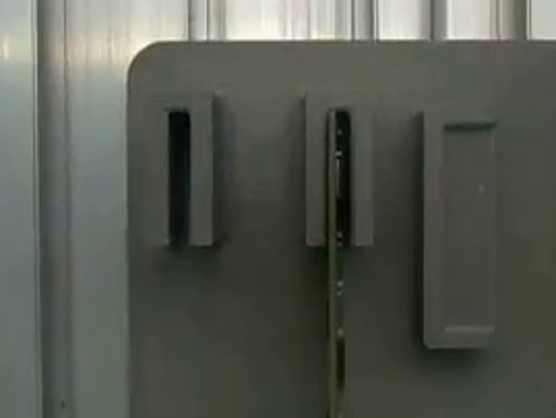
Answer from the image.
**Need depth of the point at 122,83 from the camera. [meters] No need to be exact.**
0.21m

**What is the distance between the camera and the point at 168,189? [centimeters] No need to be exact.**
18cm

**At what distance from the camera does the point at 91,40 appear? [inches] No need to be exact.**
8in

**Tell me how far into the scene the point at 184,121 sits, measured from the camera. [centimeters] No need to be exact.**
19cm

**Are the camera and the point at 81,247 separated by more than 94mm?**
yes

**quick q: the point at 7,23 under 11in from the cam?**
yes

